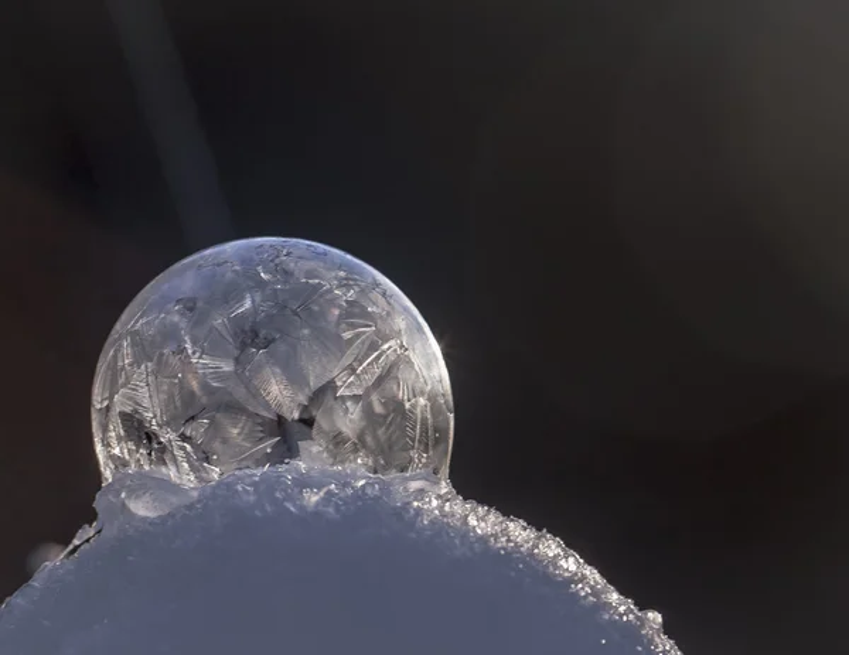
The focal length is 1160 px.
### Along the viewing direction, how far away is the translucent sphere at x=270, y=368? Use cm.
13.0 cm from the camera.

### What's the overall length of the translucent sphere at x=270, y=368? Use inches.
around 1.6 in

